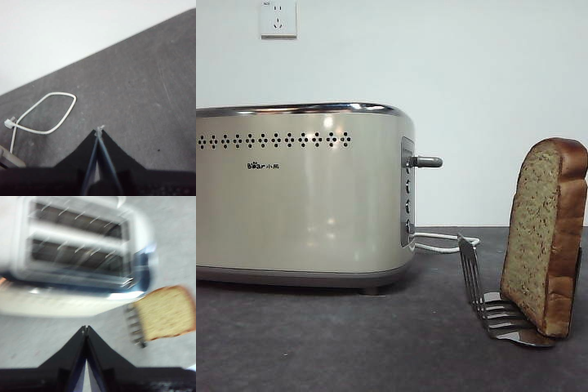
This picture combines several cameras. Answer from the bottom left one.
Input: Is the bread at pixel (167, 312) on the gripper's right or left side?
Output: right
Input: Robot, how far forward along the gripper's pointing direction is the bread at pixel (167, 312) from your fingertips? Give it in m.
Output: about 0.254m
